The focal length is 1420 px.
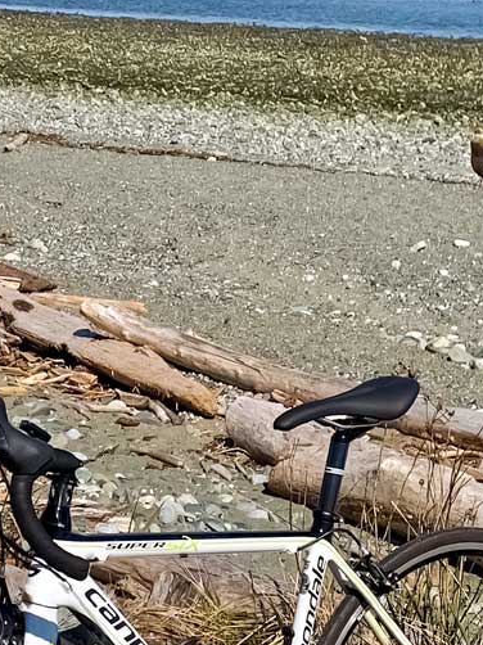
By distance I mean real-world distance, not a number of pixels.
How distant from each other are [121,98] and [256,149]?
254 inches

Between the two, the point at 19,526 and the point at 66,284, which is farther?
the point at 66,284

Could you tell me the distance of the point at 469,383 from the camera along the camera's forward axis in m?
9.77

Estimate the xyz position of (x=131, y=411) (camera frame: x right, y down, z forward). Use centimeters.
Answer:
(-68, 55, 876)

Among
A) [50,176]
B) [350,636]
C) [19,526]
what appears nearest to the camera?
[19,526]

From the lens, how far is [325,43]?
35.7 m

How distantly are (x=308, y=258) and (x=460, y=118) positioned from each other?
12.4m

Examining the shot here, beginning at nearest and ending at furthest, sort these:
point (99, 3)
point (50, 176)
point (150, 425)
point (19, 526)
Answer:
point (19, 526) → point (150, 425) → point (50, 176) → point (99, 3)

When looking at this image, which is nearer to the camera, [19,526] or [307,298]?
[19,526]

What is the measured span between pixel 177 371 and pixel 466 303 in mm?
3444

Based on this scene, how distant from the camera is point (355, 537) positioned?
4.02 meters

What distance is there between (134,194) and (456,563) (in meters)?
10.7

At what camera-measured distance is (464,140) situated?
2186cm

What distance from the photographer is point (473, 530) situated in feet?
14.5

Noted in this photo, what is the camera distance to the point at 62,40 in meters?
34.2

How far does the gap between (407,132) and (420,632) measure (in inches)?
737

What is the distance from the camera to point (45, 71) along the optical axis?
28.9 metres

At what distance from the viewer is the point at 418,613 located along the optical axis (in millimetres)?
4624

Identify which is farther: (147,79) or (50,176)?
(147,79)

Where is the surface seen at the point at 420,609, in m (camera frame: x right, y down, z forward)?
(0.56, 0.91, 4.63)

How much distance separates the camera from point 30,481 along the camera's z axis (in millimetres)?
3474

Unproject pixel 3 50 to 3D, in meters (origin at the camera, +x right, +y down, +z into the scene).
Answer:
(-5.46, -6.23, 31.96)

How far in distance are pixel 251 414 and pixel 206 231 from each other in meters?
5.43
